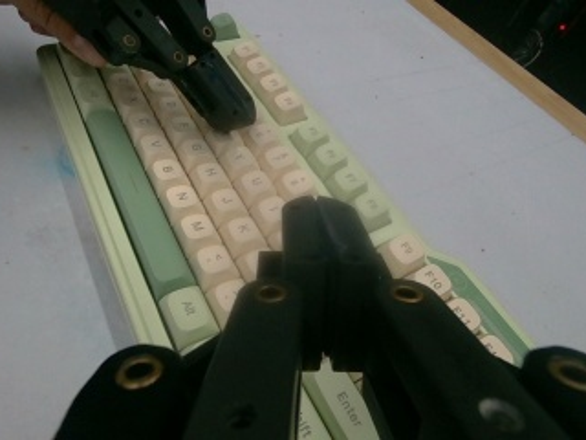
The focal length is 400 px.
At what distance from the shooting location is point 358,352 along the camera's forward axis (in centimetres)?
8.1

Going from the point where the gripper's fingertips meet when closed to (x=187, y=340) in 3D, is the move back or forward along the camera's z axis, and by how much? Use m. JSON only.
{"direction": "forward", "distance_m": 0.038}

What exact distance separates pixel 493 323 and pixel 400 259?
50 millimetres

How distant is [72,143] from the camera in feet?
0.679

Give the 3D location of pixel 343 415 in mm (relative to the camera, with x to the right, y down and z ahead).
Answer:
(18, 71, 145)

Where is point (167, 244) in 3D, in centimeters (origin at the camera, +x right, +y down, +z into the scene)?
(-5.5, 1.1, 17.4)

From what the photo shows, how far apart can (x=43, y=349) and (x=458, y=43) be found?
18.64 inches

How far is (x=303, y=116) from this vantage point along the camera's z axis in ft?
0.797

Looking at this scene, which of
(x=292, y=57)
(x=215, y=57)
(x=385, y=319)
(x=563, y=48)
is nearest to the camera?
(x=385, y=319)

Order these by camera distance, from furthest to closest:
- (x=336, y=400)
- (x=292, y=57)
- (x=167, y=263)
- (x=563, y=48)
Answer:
(x=563, y=48) > (x=292, y=57) > (x=167, y=263) > (x=336, y=400)

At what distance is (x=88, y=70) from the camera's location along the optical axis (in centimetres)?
23.2

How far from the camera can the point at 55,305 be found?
0.174m

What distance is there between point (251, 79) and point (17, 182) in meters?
0.147

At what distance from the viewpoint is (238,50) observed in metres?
0.265

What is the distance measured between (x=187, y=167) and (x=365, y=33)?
286 mm

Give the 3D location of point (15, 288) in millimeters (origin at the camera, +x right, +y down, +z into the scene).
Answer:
(-124, 31, 174)

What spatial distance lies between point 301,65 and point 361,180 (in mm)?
176

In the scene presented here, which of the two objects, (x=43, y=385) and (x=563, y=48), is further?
(x=563, y=48)

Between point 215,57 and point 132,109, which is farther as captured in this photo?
point 132,109

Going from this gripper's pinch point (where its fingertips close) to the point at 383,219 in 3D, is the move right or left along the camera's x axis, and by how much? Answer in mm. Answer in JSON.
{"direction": "right", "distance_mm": 40}

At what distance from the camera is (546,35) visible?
1640 mm

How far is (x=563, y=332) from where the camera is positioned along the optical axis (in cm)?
23.1

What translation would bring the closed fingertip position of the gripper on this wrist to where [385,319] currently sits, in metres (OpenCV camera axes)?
(0.010, 0.011, -0.043)

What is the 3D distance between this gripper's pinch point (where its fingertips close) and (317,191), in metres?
0.098

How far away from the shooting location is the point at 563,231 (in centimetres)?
28.5

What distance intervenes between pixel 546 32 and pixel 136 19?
6.370 ft

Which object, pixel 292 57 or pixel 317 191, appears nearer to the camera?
pixel 317 191
